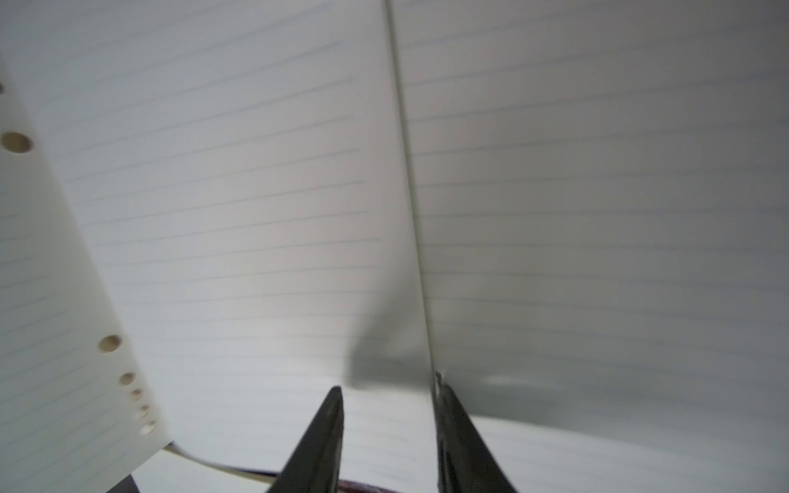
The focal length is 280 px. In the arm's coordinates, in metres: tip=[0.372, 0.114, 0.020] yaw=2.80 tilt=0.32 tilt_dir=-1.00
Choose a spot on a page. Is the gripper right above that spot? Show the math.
Page: pixel (215, 114)
Spot straight below the gripper: (393, 387)
Offset right in the picture ≈ -0.054 m
Offset up in the picture ≈ 0.087 m
Picture right, in the arm's axes = (cos(yaw), sin(yaw)) = (cos(2.80), sin(2.80)) = (-0.942, 0.335)
Picture up, in the arm's axes = (-sin(yaw), cos(yaw)) = (-0.335, -0.942)
Move = offset right · picture right + offset up · picture up = -0.054 · (-0.942, 0.335) + 0.087 · (-0.335, -0.942) = (0.022, -0.100) m
Target = tip + move = (0.372, 0.114) + (0.022, -0.100) = (0.394, 0.014) m
Length of the move = √(0.022² + (-0.100)²) = 0.102 m
Lined up (within 0.02 m)? 0.102 ≥ 0.02, so no
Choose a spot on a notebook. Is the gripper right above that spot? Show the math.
Notebook: pixel (313, 196)
Spot straight below the gripper: (393, 387)
Offset right in the picture ≈ -0.024 m
Offset up in the picture ≈ 0.065 m
Picture right, in the arm's axes = (cos(yaw), sin(yaw)) = (cos(2.80), sin(2.80)) = (-0.942, 0.335)
Picture up, in the arm's axes = (-sin(yaw), cos(yaw)) = (-0.335, -0.942)
Move = offset right · picture right + offset up · picture up = -0.024 · (-0.942, 0.335) + 0.065 · (-0.335, -0.942) = (0.001, -0.069) m
Target = tip + move = (0.372, 0.114) + (0.001, -0.069) = (0.373, 0.045) m
Length of the move = √(0.001² + (-0.069)²) = 0.069 m
Lined up (within 0.02 m)? 0.069 ≥ 0.02, so no
